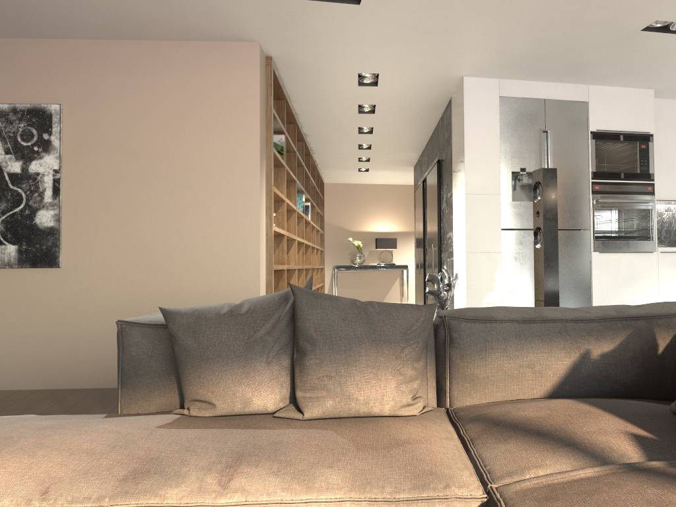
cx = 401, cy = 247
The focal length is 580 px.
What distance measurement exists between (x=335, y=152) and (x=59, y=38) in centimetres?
453

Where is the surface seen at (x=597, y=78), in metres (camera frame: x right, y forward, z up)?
(1.74, 5.16, 1.51)

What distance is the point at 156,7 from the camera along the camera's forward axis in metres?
3.68

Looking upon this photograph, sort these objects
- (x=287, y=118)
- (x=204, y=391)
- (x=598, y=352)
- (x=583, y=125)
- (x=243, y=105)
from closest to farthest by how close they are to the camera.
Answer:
1. (x=204, y=391)
2. (x=598, y=352)
3. (x=243, y=105)
4. (x=583, y=125)
5. (x=287, y=118)

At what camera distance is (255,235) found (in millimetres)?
4219

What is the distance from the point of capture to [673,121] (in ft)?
19.2

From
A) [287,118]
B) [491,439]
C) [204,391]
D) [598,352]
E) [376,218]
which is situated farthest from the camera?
[376,218]

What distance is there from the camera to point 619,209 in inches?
213

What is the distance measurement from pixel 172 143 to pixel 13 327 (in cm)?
171

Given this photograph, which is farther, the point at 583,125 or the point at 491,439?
the point at 583,125

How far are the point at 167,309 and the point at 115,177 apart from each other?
284cm

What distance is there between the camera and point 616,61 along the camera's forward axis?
4.73 m

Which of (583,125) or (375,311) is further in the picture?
(583,125)

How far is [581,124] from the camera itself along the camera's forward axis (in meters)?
5.34

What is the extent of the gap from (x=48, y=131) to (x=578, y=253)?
4.36 m

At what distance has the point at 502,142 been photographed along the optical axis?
16.9 feet

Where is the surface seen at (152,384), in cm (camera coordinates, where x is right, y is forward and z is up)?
(-79, 183, -43)

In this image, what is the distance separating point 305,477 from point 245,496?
126 mm

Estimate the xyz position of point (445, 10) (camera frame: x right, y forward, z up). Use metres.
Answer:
(0.29, 3.77, 1.54)

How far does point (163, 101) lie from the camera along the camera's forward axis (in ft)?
13.8

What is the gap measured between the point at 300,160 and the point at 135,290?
3112 millimetres

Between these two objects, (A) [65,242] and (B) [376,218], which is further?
(B) [376,218]

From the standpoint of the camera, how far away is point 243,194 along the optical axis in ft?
13.9
